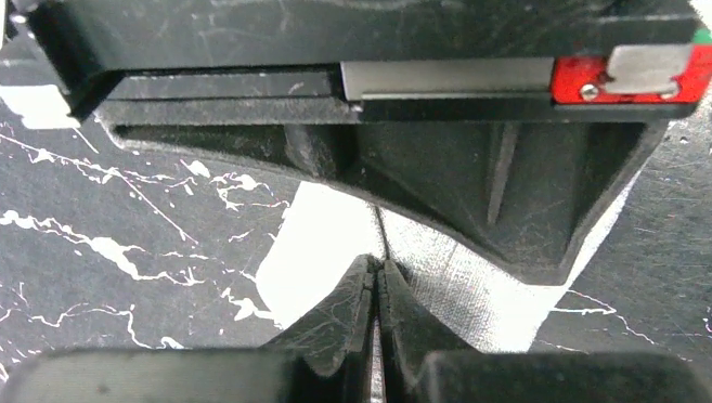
Operator: Estimate how far the spot at pixel [128, 166] lies from the spot at pixel [409, 168] in the physical scene. Use centimeters. No need to be exact.
Robot: ~14 centimeters.
Operator: I want to know how far the spot at pixel [128, 166] is from the camera. Use centimeters. No need to be exact.
Robot: ~20 centimeters.
Operator: Estimate depth: the spot at pixel [409, 168]. Use centimeters. No need to be exact.
Robot: ~11 centimeters.
